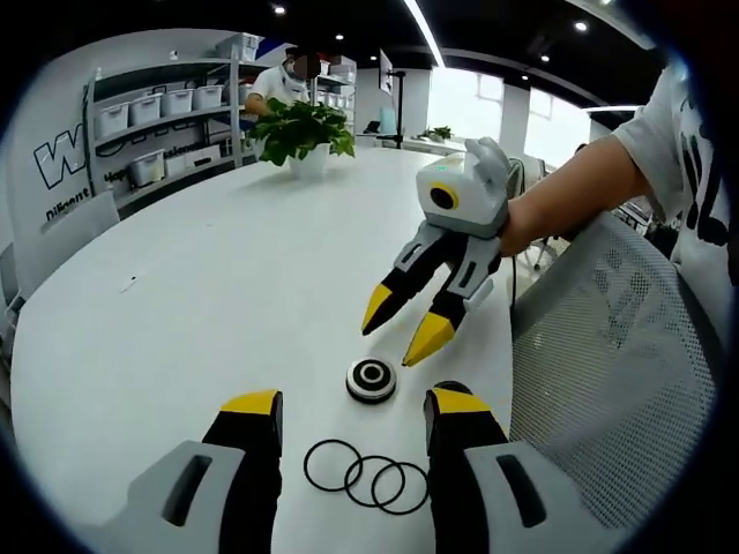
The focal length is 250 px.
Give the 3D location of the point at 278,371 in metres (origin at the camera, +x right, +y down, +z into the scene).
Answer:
(-0.081, 0.084, 0.209)

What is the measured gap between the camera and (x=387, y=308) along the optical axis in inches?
8.72

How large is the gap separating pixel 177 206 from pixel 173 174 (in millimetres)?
1691

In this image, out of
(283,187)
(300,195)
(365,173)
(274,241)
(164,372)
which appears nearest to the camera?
(164,372)

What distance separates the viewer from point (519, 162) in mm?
731

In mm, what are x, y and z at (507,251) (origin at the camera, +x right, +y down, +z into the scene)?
(145, -31, 217)

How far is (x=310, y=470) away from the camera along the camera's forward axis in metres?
0.138

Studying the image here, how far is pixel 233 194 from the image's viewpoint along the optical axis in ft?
2.189

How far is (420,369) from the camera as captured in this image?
0.218m

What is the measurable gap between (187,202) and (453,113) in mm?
5224

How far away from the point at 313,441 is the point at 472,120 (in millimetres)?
5584

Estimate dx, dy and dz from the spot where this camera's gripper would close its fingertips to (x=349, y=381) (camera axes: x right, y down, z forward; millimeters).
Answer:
(-16, 23, 71)

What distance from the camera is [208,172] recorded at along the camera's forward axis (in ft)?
7.054

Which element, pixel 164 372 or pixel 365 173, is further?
pixel 365 173

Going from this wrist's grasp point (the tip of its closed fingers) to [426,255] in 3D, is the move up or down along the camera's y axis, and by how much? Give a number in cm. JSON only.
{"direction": "up", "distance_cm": 8.3}

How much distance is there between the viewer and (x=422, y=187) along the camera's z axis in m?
0.193

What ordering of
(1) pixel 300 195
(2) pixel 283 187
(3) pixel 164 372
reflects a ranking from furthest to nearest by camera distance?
(2) pixel 283 187, (1) pixel 300 195, (3) pixel 164 372

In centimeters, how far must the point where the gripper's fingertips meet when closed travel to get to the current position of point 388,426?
8.4

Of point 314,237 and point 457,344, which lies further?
point 314,237

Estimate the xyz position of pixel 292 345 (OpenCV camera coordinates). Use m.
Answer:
(-0.073, 0.065, 0.235)

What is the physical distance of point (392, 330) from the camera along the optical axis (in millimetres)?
258

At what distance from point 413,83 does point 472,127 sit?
156.3 centimetres

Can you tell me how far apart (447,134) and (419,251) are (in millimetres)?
4170

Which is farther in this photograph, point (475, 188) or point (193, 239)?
point (193, 239)

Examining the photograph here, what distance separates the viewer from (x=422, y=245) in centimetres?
23.1

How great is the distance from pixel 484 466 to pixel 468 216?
18.1 centimetres

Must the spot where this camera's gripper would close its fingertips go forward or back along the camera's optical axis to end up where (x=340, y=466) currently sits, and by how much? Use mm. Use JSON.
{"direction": "forward", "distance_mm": 27}
